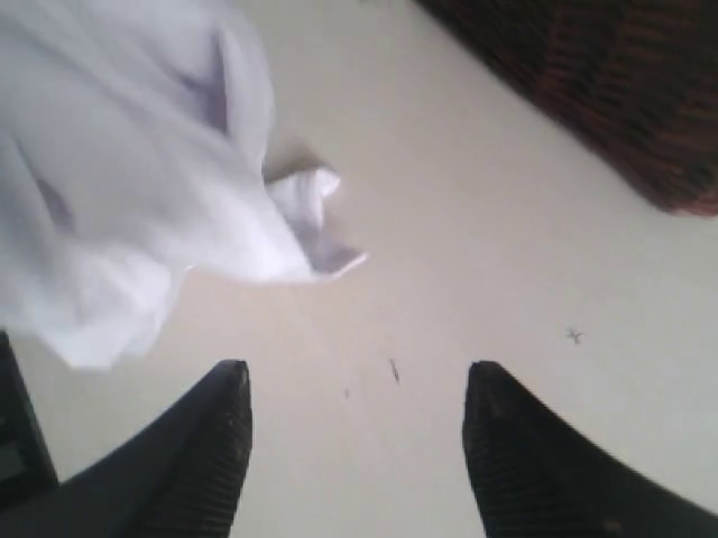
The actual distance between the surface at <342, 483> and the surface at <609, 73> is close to 263 mm.
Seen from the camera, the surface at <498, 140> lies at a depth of 368 mm.
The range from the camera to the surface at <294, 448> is 329 mm.
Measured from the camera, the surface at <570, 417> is 305 mm away.
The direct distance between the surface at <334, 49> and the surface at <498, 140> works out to 146 mm.
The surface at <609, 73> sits 281 mm from the camera.
